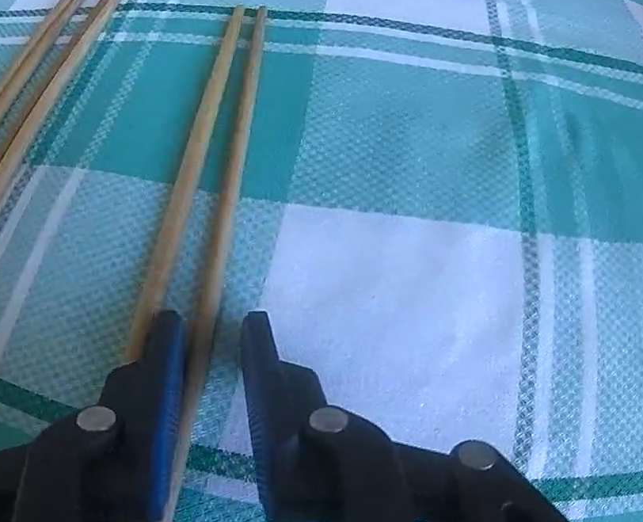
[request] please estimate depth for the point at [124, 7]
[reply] It's roughly 192mm from the lens.
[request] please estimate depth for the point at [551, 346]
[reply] It's roughly 133mm from the lens.
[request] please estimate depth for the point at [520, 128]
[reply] It's roughly 167mm from the lens.
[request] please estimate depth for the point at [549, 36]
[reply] It's roughly 195mm from the lens.
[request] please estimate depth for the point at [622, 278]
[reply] It's roughly 143mm from the lens.
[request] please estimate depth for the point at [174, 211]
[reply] It's roughly 144mm from the lens.
